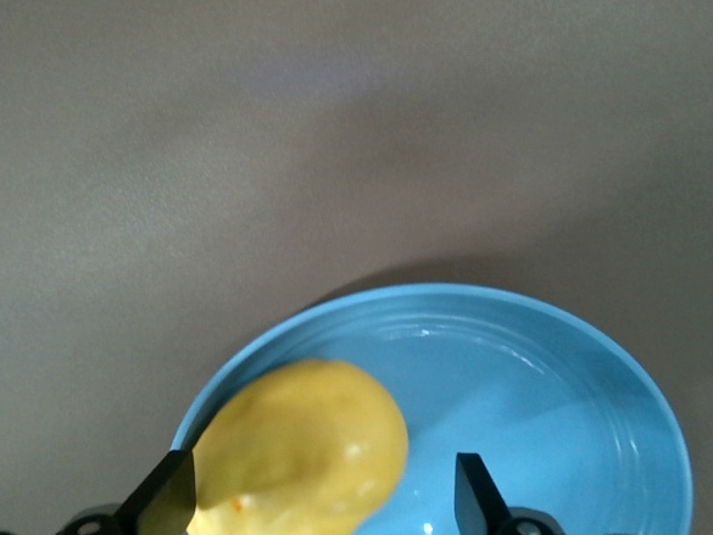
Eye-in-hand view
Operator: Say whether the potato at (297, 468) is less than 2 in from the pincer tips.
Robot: Yes
